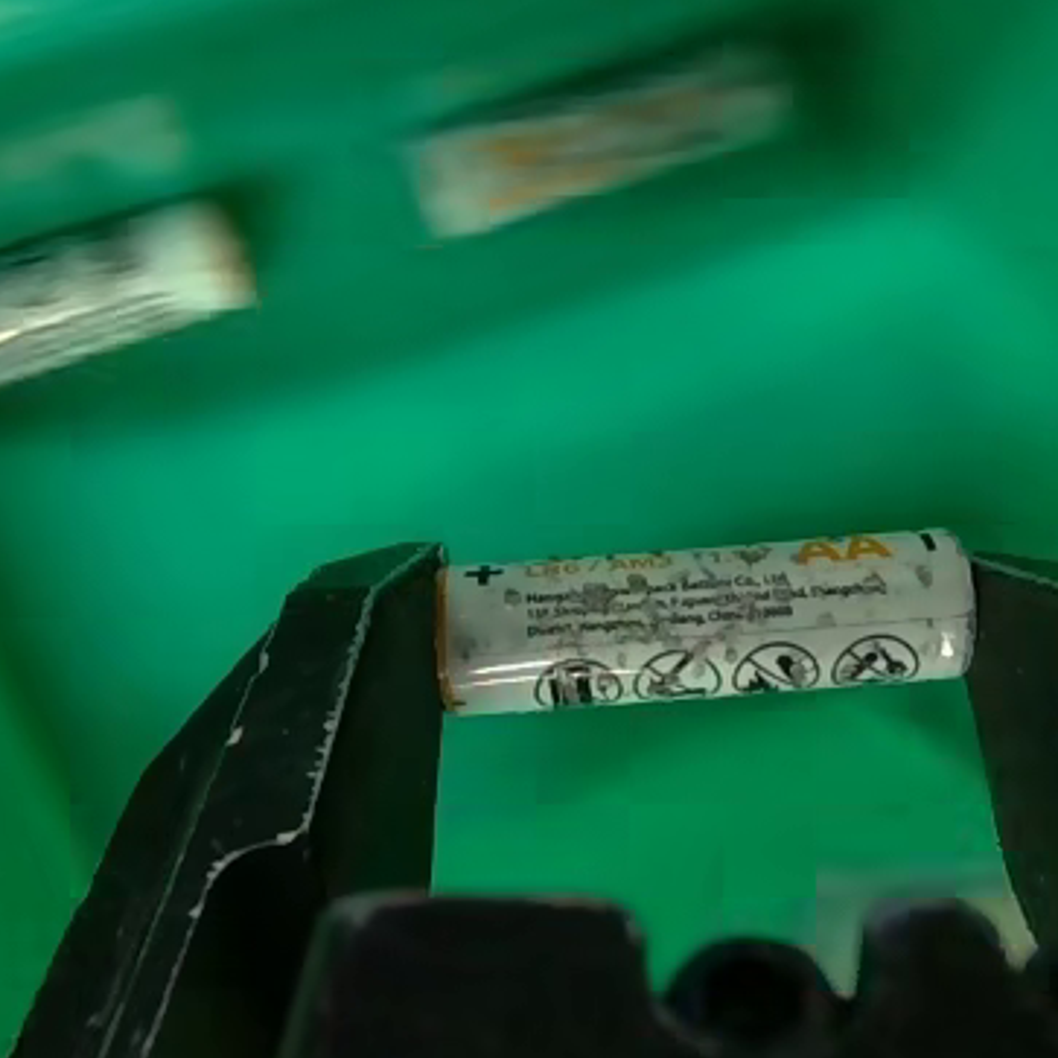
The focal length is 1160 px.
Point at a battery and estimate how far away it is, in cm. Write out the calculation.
Location: (826, 613)
Opposite edges: (441, 644), (970, 602)
Apparent size = √((970 - 441)² + (644 - 602)²) = 531 px
Real size ≈ 4.8 cm
Depth = focal length × real size / apparent size = 1160 × 4.8 / 531 = 10.5 cm
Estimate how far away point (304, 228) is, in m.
0.145
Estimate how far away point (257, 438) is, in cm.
14.6
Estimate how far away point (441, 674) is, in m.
0.106
